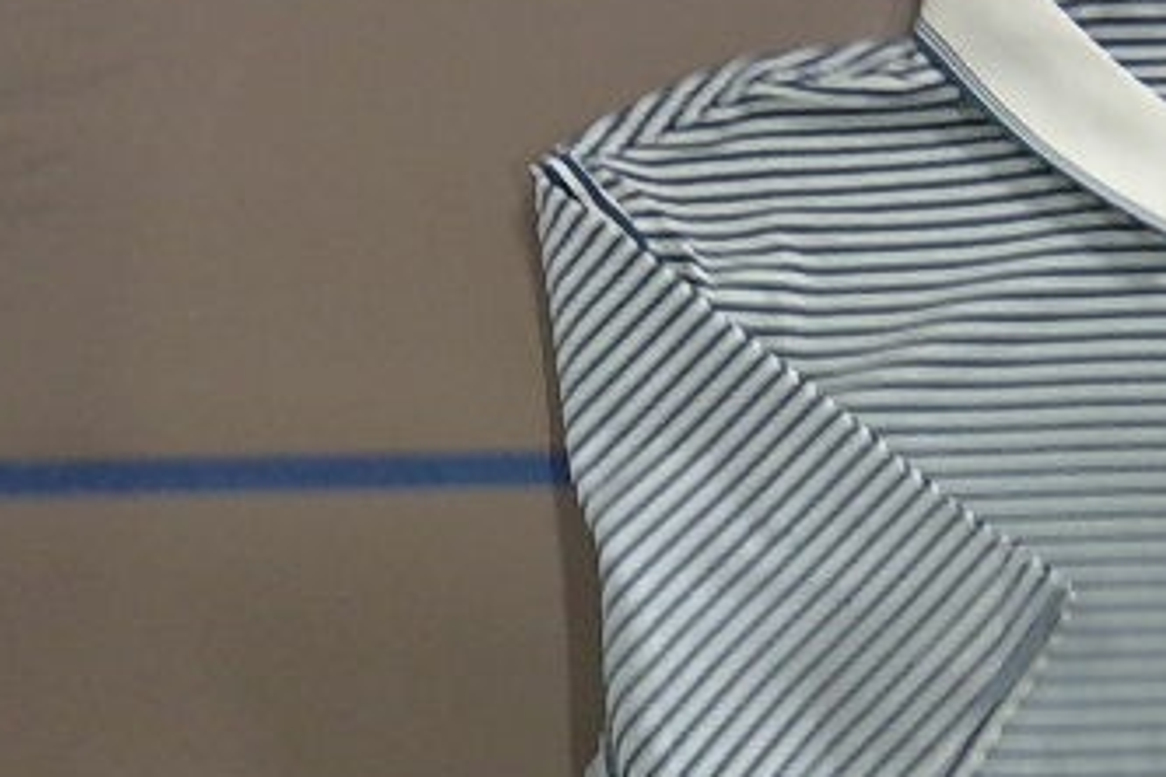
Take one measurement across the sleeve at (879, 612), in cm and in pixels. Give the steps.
Real size ≈ 12.4 cm
Edges: (604, 628), (1062, 603)
Size in the image = √((1062 - 604)² + (628 - 603)²) = 459 px
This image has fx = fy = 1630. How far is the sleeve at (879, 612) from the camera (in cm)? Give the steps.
Distance from the camera = focal length × real size / size in the image = 1630 × 12.4 / 459 = 44.0 cm
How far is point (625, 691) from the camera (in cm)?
43.4
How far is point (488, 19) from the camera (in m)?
0.482
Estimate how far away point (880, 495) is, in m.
0.447
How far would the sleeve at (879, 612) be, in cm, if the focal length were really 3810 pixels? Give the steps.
Distance from the camera = focal length × real size / size in the image = 3810 × 12.4 / 459 = 102.9 cm
